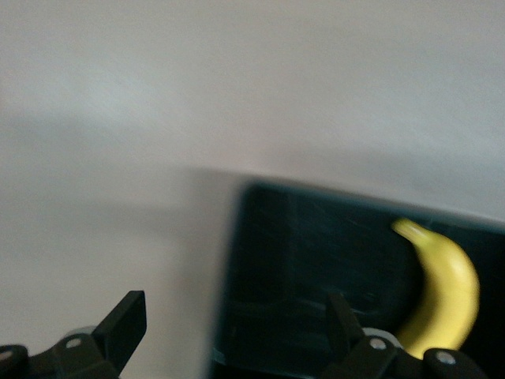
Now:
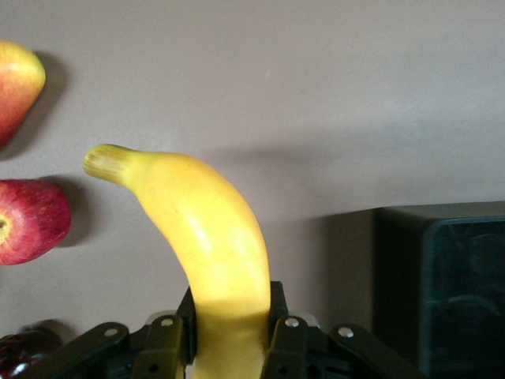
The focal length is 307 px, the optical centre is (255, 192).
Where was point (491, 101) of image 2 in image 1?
[402, 83]
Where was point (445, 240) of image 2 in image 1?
[324, 213]
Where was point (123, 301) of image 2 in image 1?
out of view
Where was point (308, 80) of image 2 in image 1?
[218, 13]
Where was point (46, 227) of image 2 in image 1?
out of view
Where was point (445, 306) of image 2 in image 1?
[309, 278]
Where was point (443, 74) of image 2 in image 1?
[359, 42]
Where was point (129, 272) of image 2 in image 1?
[7, 163]
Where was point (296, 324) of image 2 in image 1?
on the gripper
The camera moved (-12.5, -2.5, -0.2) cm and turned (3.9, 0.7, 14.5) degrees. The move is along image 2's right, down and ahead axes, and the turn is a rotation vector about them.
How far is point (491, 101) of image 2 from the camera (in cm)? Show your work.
In image 1: (402, 83)
Lens distortion: small
Corrected for the turn = (402, 83) rotated by (-3.9, -0.7, -14.5) degrees = (366, 75)
Parallax in x = 366 − 491 = -125 px
Pixels from centre = 366 − 255 = 111 px
Depth = (focal length × move right − pixels from centre × move ahead) ÷ parallax = (307 × (-12.5) − 111 × (-0.2)) ÷ (-125) = (-3837.5 − (-22.2)) ÷ (-125) = -3815.3 ÷ (-125) = 30.5 cm
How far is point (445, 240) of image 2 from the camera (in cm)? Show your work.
In image 1: (324, 213)
Lens distortion: small
Corrected for the turn = (324, 213) rotated by (-3.9, -0.7, -14.5) degrees = (326, 216)
Parallax in x = 326 − 445 = -119 px
Pixels from centre = 326 − 255 = 71 px
Depth = (focal length × move right − pixels from centre × move ahead) ÷ parallax = (307 × (-12.5) − 71 × (-0.2)) ÷ (-119) = (-3837.5 − (-14.2)) ÷ (-119) = -3823.3 ÷ (-119) = 32.1 cm
